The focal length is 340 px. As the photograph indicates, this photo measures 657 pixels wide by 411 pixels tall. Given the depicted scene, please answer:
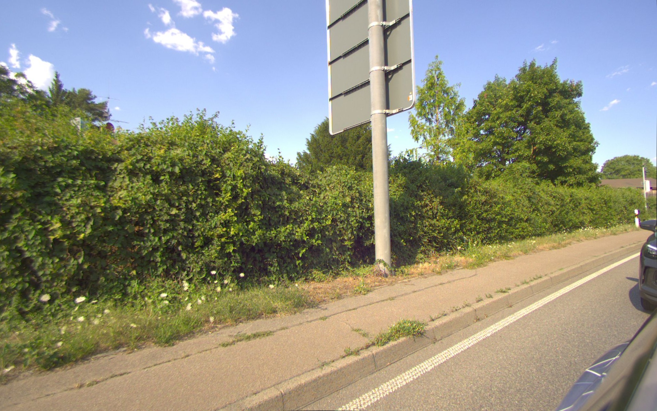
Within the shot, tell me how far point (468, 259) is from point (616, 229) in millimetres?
12579

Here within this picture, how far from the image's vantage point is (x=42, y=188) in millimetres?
3875

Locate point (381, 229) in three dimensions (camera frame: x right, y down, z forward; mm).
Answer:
(1094, 517, 6484)

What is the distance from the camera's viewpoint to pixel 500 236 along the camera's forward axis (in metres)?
10.8

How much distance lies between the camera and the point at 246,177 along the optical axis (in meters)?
5.17

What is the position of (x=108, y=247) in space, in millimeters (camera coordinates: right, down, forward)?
(-2716, 558, 4279)

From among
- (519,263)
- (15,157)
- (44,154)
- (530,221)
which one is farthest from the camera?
(530,221)

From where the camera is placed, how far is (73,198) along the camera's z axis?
3939 millimetres

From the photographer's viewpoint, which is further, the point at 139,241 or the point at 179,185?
the point at 179,185

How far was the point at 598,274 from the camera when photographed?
7.19 m

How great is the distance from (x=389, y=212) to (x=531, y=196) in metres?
9.19

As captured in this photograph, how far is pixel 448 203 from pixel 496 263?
6.03ft

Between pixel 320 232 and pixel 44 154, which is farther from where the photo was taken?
pixel 320 232

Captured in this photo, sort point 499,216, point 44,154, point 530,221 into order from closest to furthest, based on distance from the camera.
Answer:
point 44,154 → point 499,216 → point 530,221

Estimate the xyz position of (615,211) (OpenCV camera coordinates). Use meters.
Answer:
(15.90, 0.51, 18.55)

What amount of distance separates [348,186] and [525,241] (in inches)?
273

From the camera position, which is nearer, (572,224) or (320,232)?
(320,232)

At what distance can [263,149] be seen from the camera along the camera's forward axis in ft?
21.4

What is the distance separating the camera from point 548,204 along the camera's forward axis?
14143mm

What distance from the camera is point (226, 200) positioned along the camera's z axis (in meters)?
5.12

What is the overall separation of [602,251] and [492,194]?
3.27 m

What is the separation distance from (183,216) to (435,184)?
6353mm

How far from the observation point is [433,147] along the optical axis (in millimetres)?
17787
